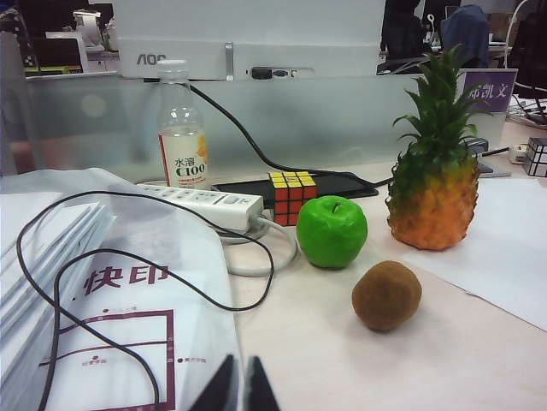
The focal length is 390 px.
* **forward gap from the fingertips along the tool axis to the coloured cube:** 383 mm
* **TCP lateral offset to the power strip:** 93 mm left
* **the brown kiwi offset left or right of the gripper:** 95 mm right
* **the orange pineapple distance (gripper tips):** 377 mm
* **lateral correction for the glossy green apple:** 58 mm right
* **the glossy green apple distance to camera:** 398 mm
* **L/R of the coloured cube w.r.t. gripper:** right
